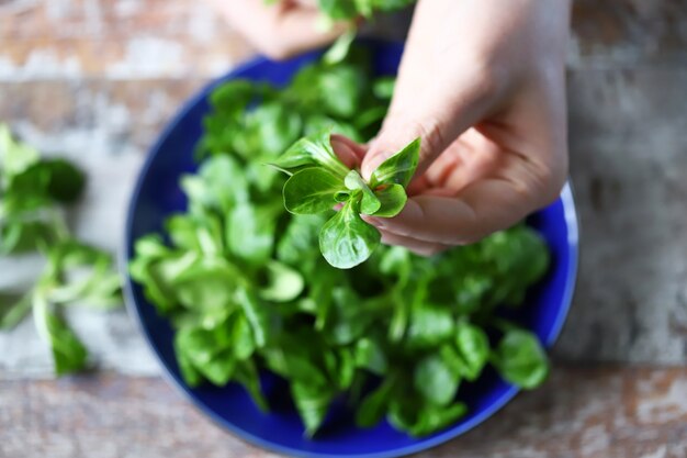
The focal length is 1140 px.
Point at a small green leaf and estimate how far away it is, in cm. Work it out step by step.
Pixel: (58, 338)
Opposite edges: (34, 294), (77, 371)
Apparent size = sqrt((77 - 34)^2 + (371 - 294)^2) = 88 px
Physical size: about 4.7 cm
Depth = focal length * physical size / apparent size = 1140 * 4.7 / 88 = 60.9 cm
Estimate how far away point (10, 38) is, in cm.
65.3
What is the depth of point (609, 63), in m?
0.627
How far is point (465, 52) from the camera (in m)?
0.467
